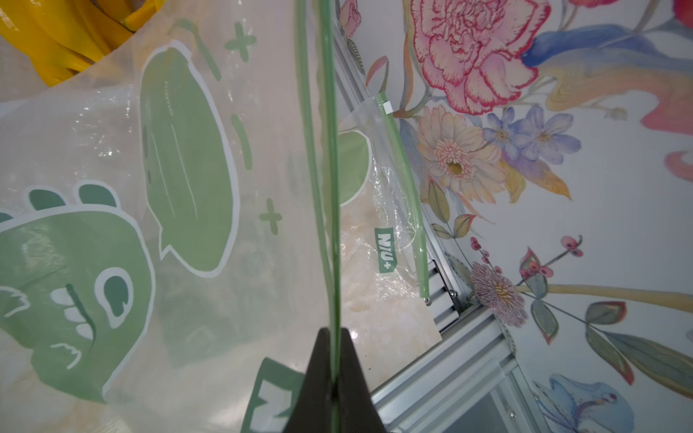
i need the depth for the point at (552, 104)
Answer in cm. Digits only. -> 20.2
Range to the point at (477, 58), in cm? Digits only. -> 24.0
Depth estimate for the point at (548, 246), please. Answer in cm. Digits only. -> 25.7
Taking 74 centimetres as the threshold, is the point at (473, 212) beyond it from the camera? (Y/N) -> N
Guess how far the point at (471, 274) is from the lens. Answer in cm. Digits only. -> 38.5
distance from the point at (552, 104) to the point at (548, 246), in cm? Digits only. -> 13.8
